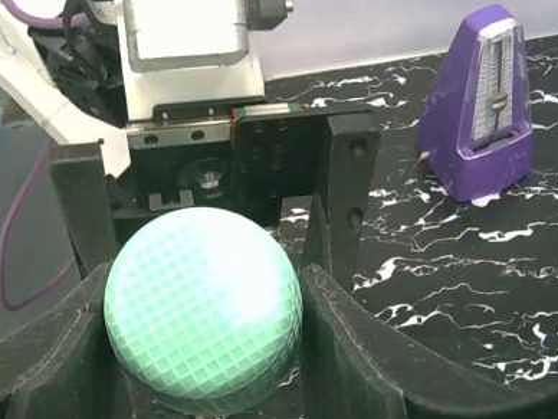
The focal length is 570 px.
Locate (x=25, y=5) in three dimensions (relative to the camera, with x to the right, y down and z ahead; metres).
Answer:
(-0.170, -0.137, 0.358)

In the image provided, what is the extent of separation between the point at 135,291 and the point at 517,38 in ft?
1.659

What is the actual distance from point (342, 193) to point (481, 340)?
382 mm

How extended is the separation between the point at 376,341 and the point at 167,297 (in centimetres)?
4.1

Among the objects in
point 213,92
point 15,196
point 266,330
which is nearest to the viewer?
point 266,330

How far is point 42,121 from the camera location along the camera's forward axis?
52.3cm

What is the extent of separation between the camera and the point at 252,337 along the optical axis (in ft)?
0.362

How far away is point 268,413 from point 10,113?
64.3 centimetres

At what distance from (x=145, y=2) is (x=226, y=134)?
71 mm

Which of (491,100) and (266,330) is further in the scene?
(491,100)

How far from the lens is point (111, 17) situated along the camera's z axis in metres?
0.260

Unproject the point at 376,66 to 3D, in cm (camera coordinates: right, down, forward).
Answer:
(13.1, -19.5, 78.8)

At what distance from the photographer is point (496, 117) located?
58.4cm

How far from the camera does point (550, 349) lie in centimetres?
54.7

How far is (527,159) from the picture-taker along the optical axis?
63.5cm

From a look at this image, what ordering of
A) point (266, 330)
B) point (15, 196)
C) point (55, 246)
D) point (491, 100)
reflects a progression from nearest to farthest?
point (266, 330), point (491, 100), point (55, 246), point (15, 196)

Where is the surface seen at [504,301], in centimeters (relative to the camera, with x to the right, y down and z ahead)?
(21.9, 9.0, 57.9)

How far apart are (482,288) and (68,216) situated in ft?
1.563

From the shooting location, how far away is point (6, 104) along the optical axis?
0.890m

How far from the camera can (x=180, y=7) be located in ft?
0.617

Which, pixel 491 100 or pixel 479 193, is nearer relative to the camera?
pixel 491 100

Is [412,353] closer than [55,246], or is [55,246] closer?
[412,353]

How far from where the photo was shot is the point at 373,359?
86mm
